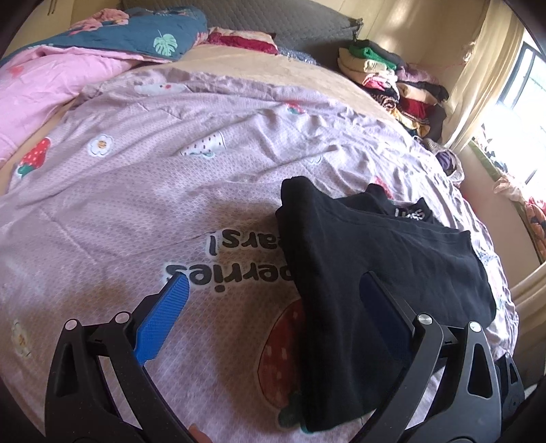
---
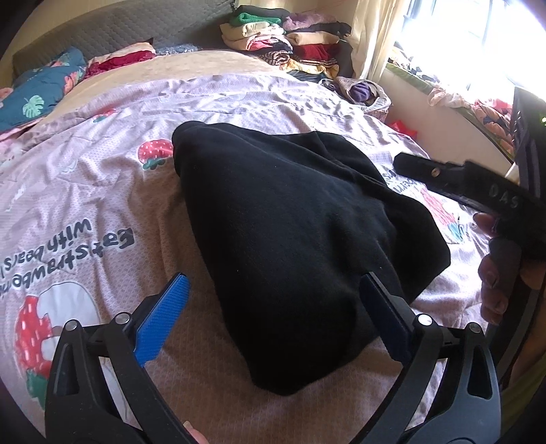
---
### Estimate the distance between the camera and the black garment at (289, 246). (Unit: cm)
12.1 cm

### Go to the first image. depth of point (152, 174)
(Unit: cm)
18.5 cm

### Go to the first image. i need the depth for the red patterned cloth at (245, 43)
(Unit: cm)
102.7 cm

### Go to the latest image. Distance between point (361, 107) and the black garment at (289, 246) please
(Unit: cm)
140.3 cm

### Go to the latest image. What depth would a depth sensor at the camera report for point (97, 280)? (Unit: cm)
12.6 cm

